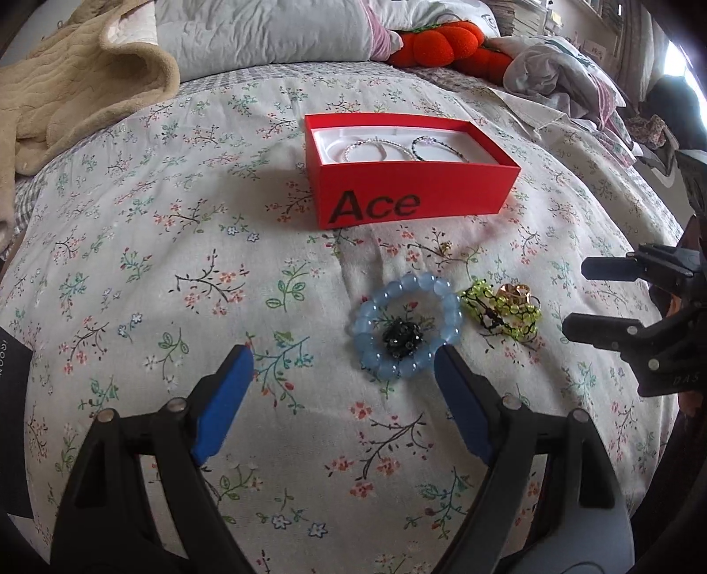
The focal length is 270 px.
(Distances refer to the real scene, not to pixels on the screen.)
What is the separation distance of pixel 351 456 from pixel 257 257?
0.14m

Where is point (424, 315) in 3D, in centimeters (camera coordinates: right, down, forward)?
(5.2, 2.3, 16.4)

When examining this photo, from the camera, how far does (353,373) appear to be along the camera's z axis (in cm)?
14.7

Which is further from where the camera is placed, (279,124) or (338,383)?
(279,124)

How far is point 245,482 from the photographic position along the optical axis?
0.335ft

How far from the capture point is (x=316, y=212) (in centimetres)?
21.6

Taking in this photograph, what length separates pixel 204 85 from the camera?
1.256ft

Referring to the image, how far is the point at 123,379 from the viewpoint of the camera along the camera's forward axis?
0.405 feet

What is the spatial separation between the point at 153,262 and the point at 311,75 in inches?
16.86

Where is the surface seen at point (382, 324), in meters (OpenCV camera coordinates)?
(0.025, 0.029, 0.165)

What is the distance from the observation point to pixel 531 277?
0.19 meters

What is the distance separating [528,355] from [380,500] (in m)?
0.13

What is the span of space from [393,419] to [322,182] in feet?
0.49

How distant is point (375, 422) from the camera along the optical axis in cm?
13.0

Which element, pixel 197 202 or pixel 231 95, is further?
pixel 231 95

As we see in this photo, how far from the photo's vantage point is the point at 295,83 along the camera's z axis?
0.36m

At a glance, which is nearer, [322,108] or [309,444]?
[309,444]
